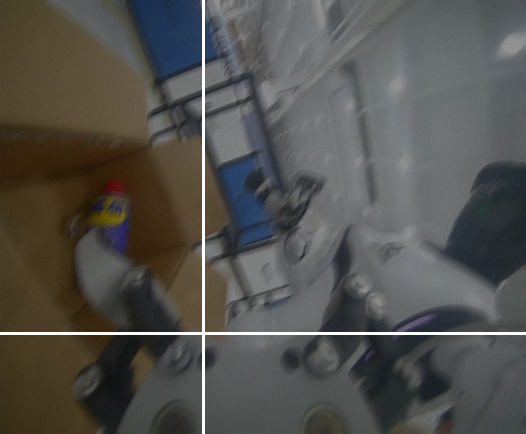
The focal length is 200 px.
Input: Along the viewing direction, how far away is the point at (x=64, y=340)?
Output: The camera is 13.3 cm from the point at (x=64, y=340).
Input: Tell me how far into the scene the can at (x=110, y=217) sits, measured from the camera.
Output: About 33.9 cm.
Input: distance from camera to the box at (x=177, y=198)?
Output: 43.4 cm or so.
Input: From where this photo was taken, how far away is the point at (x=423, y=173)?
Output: Close to 414.1 cm.
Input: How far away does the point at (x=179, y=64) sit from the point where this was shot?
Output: Roughly 252.6 cm.
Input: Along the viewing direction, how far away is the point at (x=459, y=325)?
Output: The depth is 27.7 cm.
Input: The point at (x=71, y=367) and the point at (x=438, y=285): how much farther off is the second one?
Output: 19.4 cm farther.
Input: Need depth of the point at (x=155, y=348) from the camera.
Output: 6.7 cm.
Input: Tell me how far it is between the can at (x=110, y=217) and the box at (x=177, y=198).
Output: About 13.5 cm, straight-line.
